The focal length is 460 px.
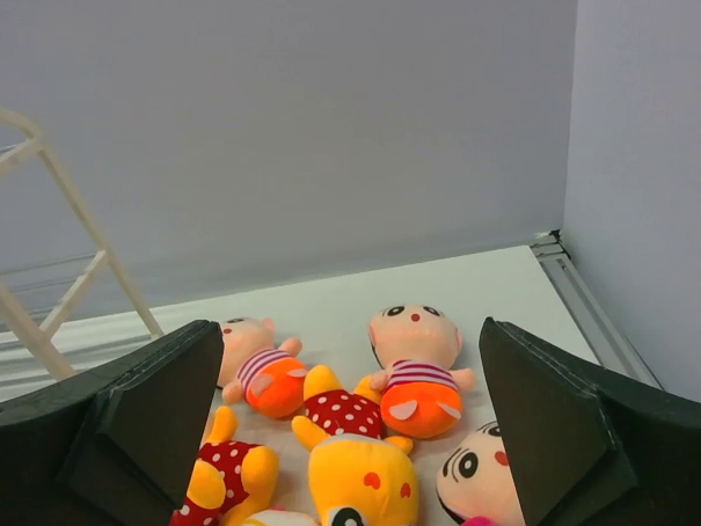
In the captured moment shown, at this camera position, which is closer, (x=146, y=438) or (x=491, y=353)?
(x=146, y=438)

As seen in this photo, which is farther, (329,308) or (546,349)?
(329,308)

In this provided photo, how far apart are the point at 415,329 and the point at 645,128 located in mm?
341

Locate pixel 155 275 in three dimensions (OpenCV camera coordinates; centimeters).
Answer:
(-36.3, 2.3, 84.9)

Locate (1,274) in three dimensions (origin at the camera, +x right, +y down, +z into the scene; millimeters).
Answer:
(-603, 19, 780)

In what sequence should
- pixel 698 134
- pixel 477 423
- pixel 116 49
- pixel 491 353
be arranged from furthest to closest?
pixel 116 49 > pixel 477 423 > pixel 698 134 > pixel 491 353

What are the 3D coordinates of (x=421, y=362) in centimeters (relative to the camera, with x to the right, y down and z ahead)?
(8.0, 11.2, 51.5)

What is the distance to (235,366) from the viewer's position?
573 mm

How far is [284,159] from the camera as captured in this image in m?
0.722

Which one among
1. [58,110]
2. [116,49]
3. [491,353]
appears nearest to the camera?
[491,353]

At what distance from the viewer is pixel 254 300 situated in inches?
31.33

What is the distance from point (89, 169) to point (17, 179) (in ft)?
0.435

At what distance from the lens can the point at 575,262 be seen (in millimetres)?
758

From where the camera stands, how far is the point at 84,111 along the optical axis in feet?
2.208

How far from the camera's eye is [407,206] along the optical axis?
0.775 m

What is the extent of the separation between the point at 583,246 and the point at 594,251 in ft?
0.137

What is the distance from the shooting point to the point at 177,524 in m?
0.390

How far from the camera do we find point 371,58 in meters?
0.639

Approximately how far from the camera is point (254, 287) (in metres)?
0.864

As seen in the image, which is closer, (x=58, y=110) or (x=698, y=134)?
(x=698, y=134)

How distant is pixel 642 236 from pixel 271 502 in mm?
525

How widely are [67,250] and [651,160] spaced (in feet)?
3.008

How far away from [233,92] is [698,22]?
0.545 meters
